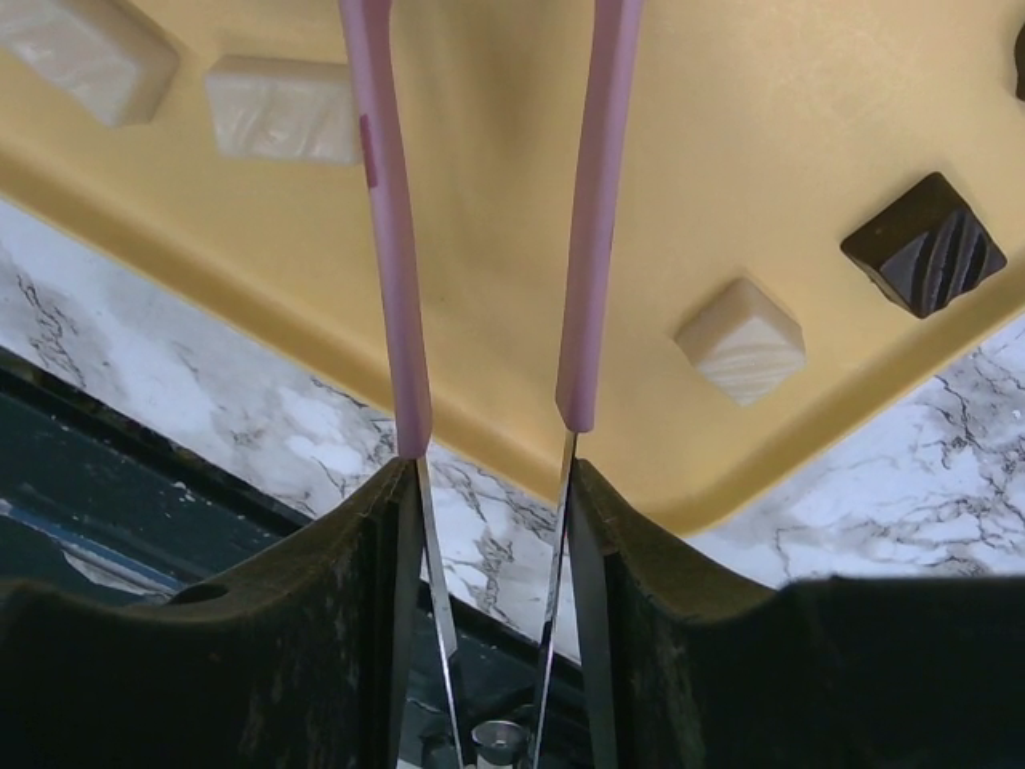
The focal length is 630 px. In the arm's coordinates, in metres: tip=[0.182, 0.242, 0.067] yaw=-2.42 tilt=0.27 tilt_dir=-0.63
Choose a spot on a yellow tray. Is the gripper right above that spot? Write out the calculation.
Yellow tray: pixel (788, 116)
Where the gripper would land: (508, 355)
Offset right in the image ≈ 0.068 m
Offset up in the image ≈ 0.070 m
Image right, in the arm's axes = (cos(yaw), sin(yaw)) = (cos(-2.42), sin(-2.42)) = (-0.751, -0.661)
Image up, in the arm's axes = (-sin(yaw), cos(yaw)) = (0.661, -0.751)
Move = offset right × image right + offset up × image up = 0.068 × (-0.751, -0.661) + 0.070 × (0.661, -0.751) = (-0.005, -0.098) m
New position = tip + move = (0.182, 0.242) + (-0.005, -0.098) = (0.177, 0.144) m
Distance to move = √((-0.005)² + (-0.098)²) = 0.098 m
Lined up (within 0.02 m)? 0.098 ≥ 0.02, so no
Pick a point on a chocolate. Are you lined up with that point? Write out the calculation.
Chocolate: pixel (926, 249)
Where the gripper would land: (508, 355)
Offset right in the image ≈ 0.102 m
Offset up in the image ≈ 0.042 m
Image right, in the arm's axes = (cos(yaw), sin(yaw)) = (cos(-2.42), sin(-2.42)) = (-0.751, -0.661)
Image up, in the arm's axes = (-sin(yaw), cos(yaw)) = (0.661, -0.751)
Move = offset right × image right + offset up × image up = 0.102 × (-0.751, -0.661) + 0.042 × (0.661, -0.751) = (-0.049, -0.099) m
New position = tip + move = (0.182, 0.242) + (-0.049, -0.099) = (0.133, 0.143) m
Distance to move = √((-0.049)² + (-0.099)²) = 0.110 m
Lined up (within 0.02 m)? 0.110 ≥ 0.02, so no
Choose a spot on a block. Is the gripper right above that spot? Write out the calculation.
Block: pixel (745, 345)
Where the gripper would land: (508, 355)
Offset right in the image ≈ 0.065 m
Offset up in the image ≈ 0.015 m
Image right, in the arm's axes = (cos(yaw), sin(yaw)) = (cos(-2.42), sin(-2.42)) = (-0.751, -0.661)
Image up, in the arm's axes = (-sin(yaw), cos(yaw)) = (0.661, -0.751)
Move = offset right × image right + offset up × image up = 0.065 × (-0.751, -0.661) + 0.015 × (0.661, -0.751) = (-0.039, -0.054) m
New position = tip + move = (0.182, 0.242) + (-0.039, -0.054) = (0.143, 0.188) m
Distance to move = √((-0.039)² + (-0.054)²) = 0.067 m
Lined up (within 0.02 m)? 0.067 ≥ 0.02, so no
